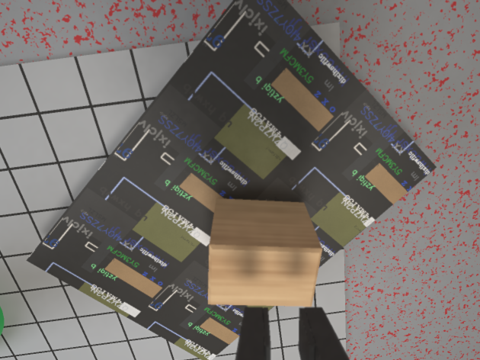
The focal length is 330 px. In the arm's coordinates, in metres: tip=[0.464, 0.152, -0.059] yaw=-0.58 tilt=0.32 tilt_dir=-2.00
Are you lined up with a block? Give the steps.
Block: pixel (262, 254)
Where the gripper would land: (274, 272)
Offset right in the image ≈ -0.005 m
Offset up in the image ≈ 0.010 m
Image right, in the arm's axes = (cos(yaw), sin(yaw)) = (cos(-0.58), sin(-0.58)) = (0.836, -0.548)
Image up, in the arm's axes = (-sin(yaw), cos(yaw)) = (0.548, 0.836)
Move = offset right * image right + offset up * image up = -0.005 * (0.836, -0.548) + 0.010 * (0.548, 0.836) = (0.001, 0.011) m
New position = tip + move = (0.464, 0.152) + (0.001, 0.011) = (0.465, 0.163) m
Length of the move = sqrt(0.001^2 + 0.011^2) = 0.011 m
Lined up (within 0.02 m)? 0.011 < 0.02, so yes
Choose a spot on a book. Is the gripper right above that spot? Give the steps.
Book: pixel (229, 143)
Where the gripper would land: (274, 272)
Offset right in the image ≈ -0.021 m
Offset up in the image ≈ 0.046 m
Image right, in the arm's axes = (cos(yaw), sin(yaw)) = (cos(-0.58), sin(-0.58)) = (0.836, -0.548)
Image up, in the arm's axes = (-sin(yaw), cos(yaw)) = (0.548, 0.836)
Move = offset right * image right + offset up * image up = -0.021 * (0.836, -0.548) + 0.046 * (0.548, 0.836) = (0.008, 0.050) m
New position = tip + move = (0.464, 0.152) + (0.008, 0.050) = (0.472, 0.202) m
Length of the move = sqrt(0.008^2 + 0.050^2) = 0.051 m
Lined up (within 0.02 m)? 0.051 >= 0.02, so no
